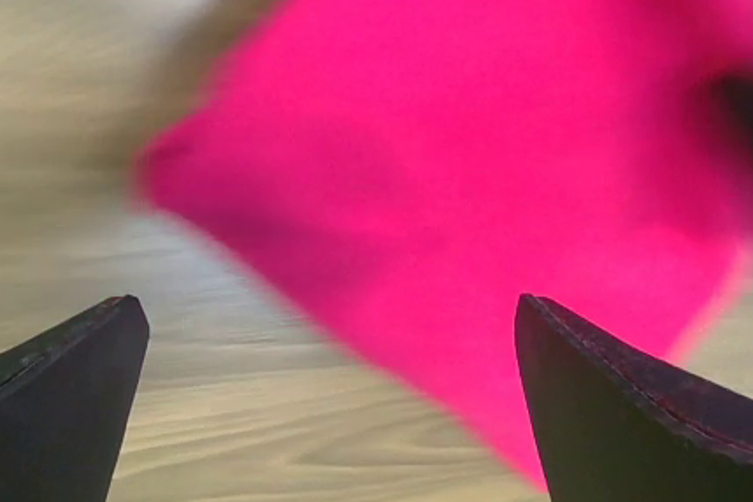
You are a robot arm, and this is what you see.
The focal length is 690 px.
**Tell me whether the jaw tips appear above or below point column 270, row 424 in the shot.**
Above

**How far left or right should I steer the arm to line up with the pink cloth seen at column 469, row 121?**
Right by 4.1 centimeters

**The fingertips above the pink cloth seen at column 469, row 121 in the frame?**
No

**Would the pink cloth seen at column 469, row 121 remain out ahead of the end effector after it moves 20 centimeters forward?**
No

